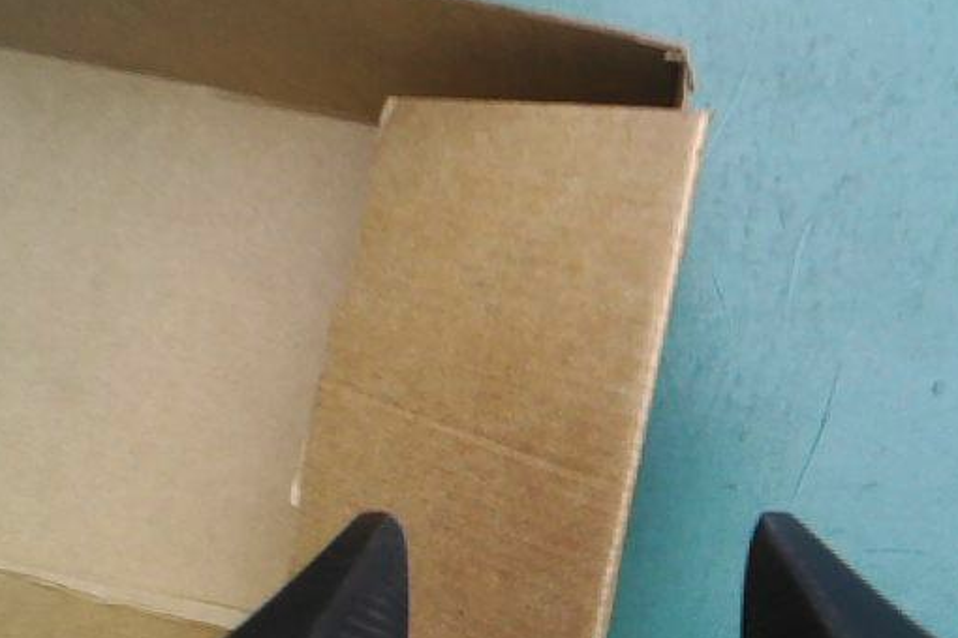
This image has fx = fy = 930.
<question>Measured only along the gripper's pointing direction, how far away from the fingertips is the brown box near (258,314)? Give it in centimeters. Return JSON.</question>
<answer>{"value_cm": 19.5}</answer>
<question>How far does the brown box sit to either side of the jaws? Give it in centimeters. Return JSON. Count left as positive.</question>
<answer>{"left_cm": 10.4}</answer>
